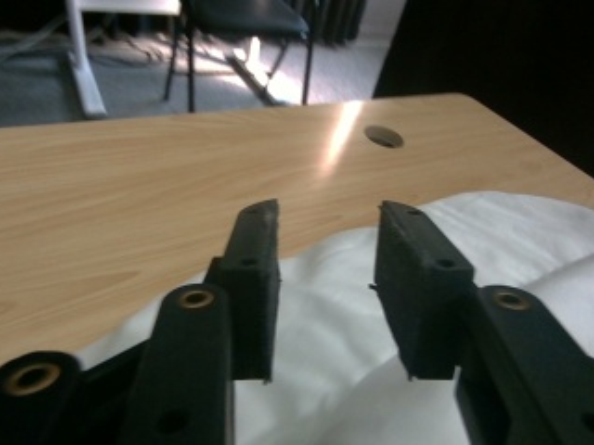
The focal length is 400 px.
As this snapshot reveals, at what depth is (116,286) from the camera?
10.23 inches

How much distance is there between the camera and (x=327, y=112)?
50.6 cm

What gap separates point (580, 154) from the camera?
1.158 m

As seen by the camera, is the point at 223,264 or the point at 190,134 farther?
the point at 190,134

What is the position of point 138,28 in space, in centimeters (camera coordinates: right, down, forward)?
(-78.0, -95.3, 195.8)

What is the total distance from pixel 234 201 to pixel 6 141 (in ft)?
0.670

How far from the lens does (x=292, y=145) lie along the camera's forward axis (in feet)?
1.414

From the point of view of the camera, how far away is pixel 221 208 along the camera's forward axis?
1.104ft

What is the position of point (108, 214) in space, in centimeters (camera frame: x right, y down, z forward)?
(-14.4, -0.6, 30.5)

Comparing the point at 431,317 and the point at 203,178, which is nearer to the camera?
the point at 431,317

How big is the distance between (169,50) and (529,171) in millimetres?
1912

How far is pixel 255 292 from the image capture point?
7.7 cm

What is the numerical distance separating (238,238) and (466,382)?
0.175 feet

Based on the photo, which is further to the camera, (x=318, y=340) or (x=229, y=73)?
(x=229, y=73)

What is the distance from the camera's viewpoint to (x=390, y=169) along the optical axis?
43.8cm

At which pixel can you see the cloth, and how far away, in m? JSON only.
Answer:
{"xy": [335, 306], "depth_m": 0.283}

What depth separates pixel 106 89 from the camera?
1.605m
